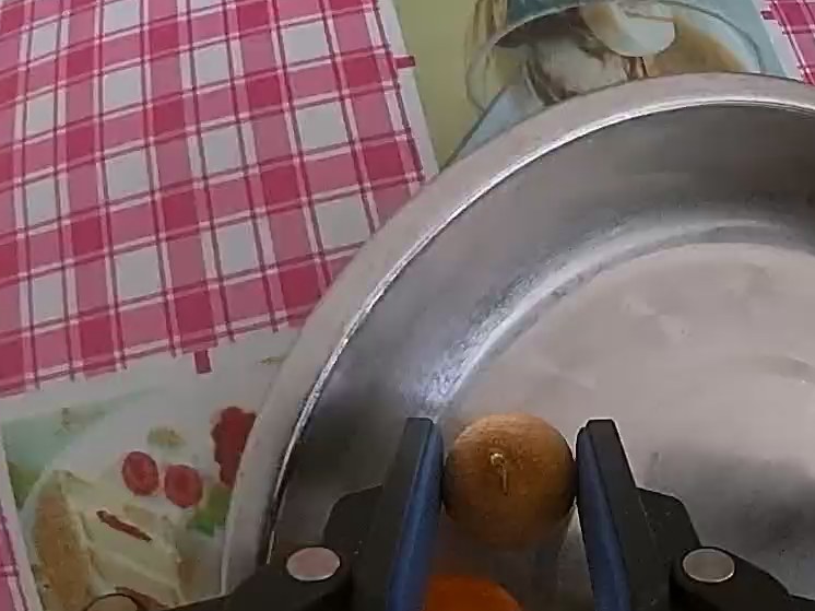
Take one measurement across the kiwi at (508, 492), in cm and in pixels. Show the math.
Real size: about 2.4 cm
Opposite edges: (508, 413), (508, 547)
Size in the image = 547 - 413 = 134 px
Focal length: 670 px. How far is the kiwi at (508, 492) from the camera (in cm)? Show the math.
Depth = focal length * real size / size in the image = 670 * 2.4 / 134 = 12.0 cm
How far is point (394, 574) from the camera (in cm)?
7.7
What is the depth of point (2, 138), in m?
0.143
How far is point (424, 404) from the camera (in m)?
0.135
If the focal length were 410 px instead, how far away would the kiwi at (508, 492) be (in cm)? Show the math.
Depth = focal length * real size / size in the image = 410 * 2.4 / 134 = 7.3 cm
